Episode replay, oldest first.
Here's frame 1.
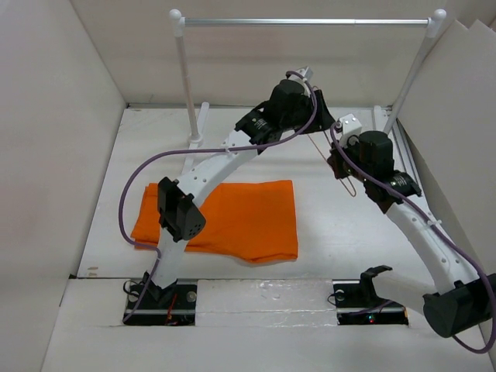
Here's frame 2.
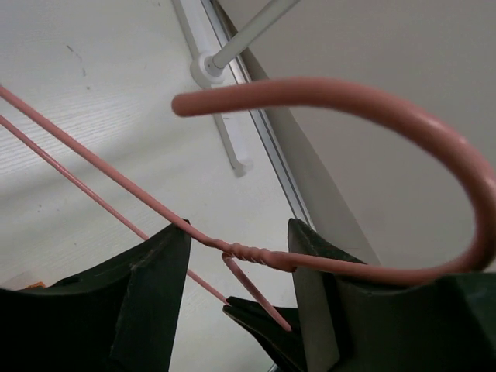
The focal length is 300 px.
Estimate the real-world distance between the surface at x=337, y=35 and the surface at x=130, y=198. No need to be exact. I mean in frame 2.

~411 mm

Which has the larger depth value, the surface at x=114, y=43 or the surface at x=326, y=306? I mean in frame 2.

The surface at x=114, y=43

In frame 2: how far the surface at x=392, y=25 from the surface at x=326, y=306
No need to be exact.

~500 mm

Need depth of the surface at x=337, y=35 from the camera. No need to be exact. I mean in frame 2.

~492 mm

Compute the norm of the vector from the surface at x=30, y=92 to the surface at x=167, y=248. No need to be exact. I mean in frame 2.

~366 mm

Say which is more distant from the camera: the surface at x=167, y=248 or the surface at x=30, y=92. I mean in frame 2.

The surface at x=30, y=92

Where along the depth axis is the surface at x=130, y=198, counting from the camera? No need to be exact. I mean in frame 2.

~413 mm

